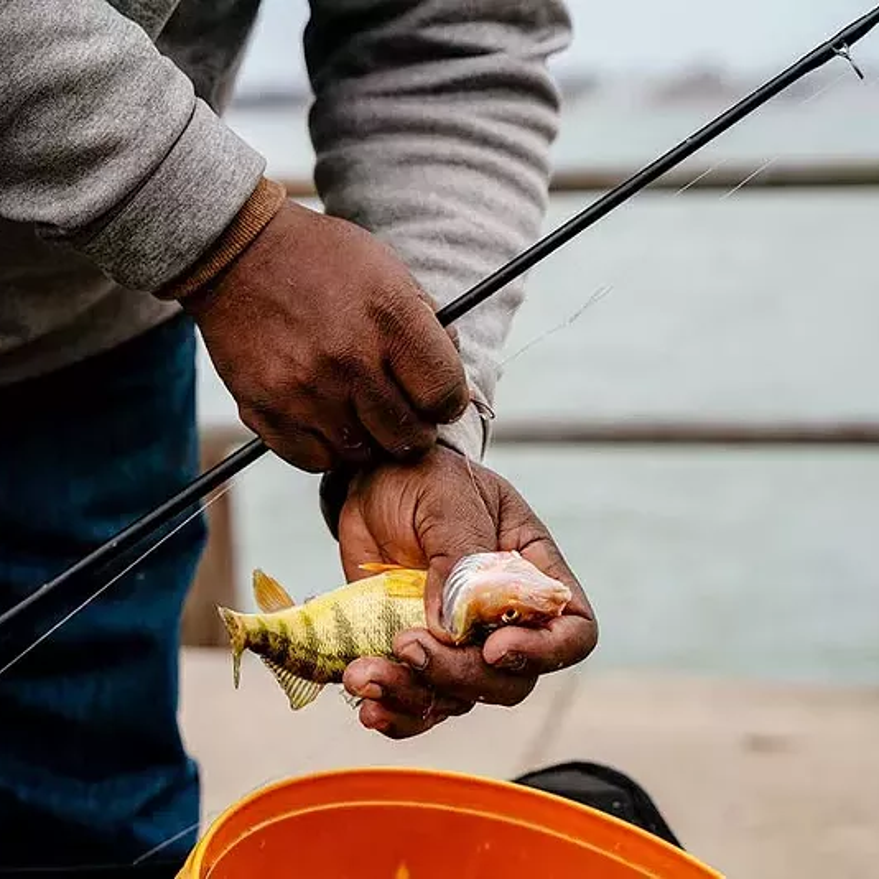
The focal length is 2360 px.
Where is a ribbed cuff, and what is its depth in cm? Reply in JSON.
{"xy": [180, 206], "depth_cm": 109.8}
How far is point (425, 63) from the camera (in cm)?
136.5
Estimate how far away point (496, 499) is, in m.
1.181
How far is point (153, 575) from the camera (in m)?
1.529
